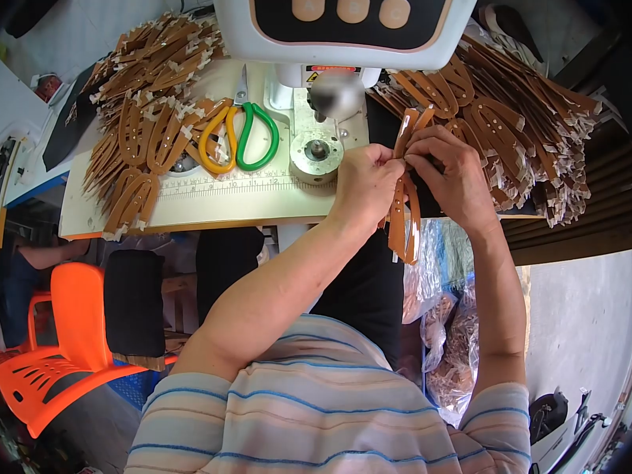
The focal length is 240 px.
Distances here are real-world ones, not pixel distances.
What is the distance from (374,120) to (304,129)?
105 millimetres

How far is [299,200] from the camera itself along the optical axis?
28.4 centimetres

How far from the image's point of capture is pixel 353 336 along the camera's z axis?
1.262ft

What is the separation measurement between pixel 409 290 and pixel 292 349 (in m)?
0.610

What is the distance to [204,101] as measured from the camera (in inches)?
11.36

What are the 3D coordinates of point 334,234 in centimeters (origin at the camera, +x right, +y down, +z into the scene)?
(1.7, -0.2, 21.3)

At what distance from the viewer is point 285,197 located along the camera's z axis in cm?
28.3

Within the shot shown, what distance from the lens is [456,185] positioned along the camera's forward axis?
20.2 cm

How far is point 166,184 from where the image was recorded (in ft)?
0.911

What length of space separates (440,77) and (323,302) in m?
0.477

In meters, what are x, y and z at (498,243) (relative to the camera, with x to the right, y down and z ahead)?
(0.189, 0.006, 0.201)

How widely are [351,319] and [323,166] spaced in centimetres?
29.8

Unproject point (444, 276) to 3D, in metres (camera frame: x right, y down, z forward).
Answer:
(0.489, 0.150, 0.827)

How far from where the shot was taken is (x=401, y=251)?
256 millimetres

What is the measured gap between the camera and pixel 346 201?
215 mm

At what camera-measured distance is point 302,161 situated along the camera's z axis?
10.13 inches

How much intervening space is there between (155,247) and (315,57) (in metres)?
1.222

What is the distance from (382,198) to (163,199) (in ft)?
0.875
